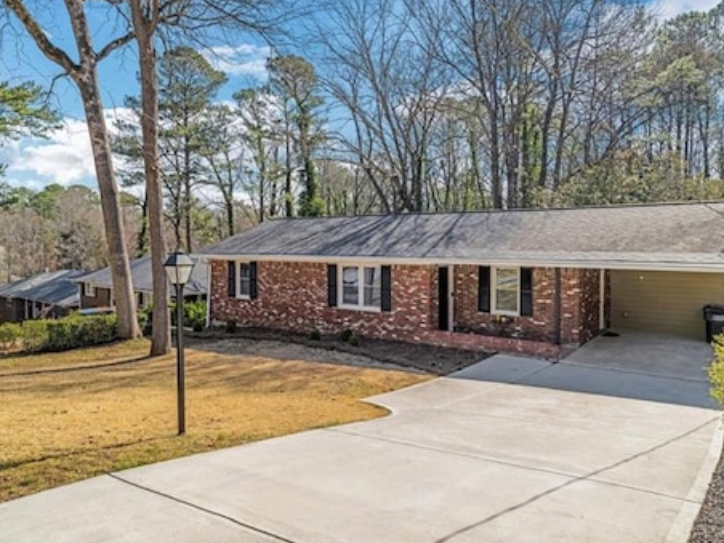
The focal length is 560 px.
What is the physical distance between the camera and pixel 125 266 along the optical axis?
577 inches

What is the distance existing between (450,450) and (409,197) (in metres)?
21.7

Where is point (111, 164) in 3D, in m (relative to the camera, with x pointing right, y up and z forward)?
(-6.46, 2.78, 14.32)

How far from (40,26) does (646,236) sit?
1481 centimetres

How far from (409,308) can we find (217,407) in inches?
269

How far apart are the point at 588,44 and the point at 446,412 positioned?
21.1 meters

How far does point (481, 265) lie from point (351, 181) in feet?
66.5

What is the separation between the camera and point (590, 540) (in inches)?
145

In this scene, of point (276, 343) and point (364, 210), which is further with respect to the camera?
point (364, 210)

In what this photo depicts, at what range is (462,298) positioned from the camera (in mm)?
13742

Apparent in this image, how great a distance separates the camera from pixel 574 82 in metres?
23.5

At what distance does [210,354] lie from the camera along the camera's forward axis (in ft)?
44.3

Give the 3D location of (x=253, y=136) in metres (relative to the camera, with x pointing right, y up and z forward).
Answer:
(-5.66, 7.07, 28.97)

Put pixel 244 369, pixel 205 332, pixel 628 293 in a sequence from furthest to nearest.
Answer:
pixel 205 332, pixel 628 293, pixel 244 369

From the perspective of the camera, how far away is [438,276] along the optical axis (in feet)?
46.0

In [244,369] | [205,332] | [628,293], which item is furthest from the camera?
[205,332]

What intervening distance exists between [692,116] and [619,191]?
743 centimetres

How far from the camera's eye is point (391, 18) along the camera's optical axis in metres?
24.8

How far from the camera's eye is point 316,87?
26887mm

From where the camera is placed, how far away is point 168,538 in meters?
3.75

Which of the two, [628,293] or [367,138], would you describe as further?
[367,138]

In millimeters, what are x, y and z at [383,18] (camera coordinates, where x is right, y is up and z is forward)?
(980, 11487, 24834)

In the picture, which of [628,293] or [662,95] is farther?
[662,95]
